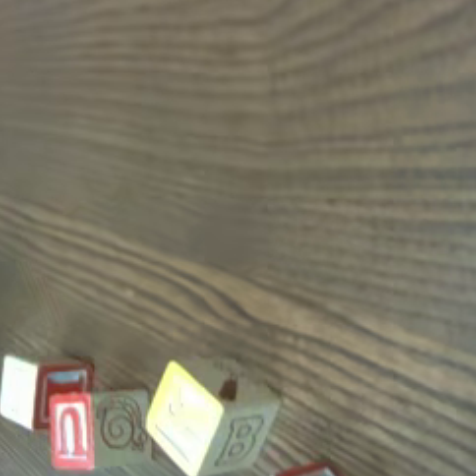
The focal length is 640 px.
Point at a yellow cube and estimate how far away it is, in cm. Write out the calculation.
Location: (213, 408)
Opposite edges: (154, 395), (263, 440)
Apparent size = sqrt((263 - 154)^2 + (440 - 395)^2) = 118 px
Actual size ≈ 4.1 cm
Distance = focal length * actual size / apparent size = 640 * 4.1 / 118 = 22.2 cm
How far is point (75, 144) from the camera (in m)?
0.322
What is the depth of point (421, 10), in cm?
19.6
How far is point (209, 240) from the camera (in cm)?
25.4
